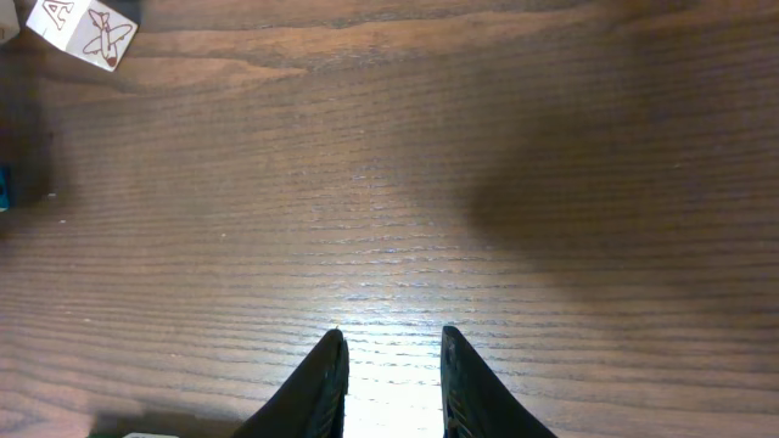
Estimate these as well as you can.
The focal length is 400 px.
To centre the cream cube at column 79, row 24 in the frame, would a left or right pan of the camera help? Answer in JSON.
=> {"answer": "left"}
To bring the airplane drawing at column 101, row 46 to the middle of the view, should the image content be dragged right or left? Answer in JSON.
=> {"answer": "right"}
